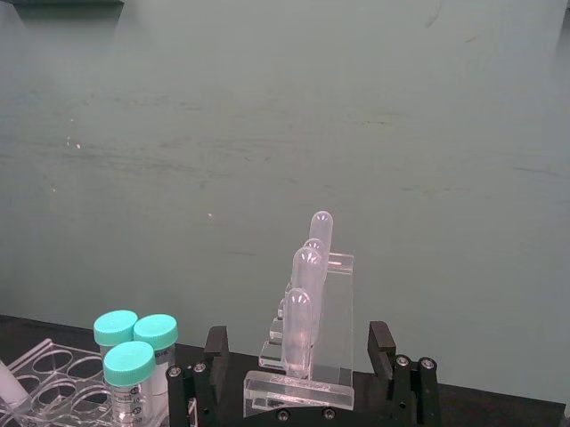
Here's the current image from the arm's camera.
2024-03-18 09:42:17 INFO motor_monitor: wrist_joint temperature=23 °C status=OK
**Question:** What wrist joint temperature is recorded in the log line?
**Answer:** 23 °C

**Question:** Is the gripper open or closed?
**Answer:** The gripper is open.

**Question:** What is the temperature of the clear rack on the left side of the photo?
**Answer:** The temperature of the rack cannot be determined from the photo.

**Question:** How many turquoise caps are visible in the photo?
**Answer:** Three turquoise caps

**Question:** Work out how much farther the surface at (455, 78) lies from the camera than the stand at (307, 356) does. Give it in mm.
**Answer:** By about 454 millimetres.

